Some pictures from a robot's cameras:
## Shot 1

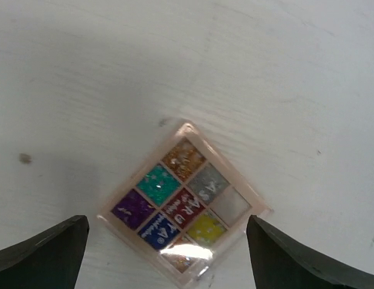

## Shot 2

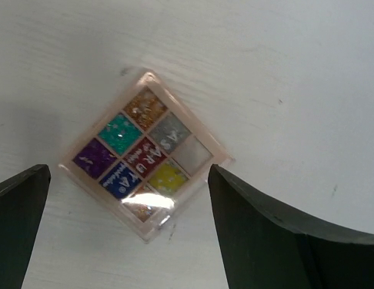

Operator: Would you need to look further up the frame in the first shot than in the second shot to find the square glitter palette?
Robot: no
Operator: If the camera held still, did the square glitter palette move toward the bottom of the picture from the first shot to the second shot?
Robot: no
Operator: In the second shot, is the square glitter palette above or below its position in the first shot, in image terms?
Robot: above
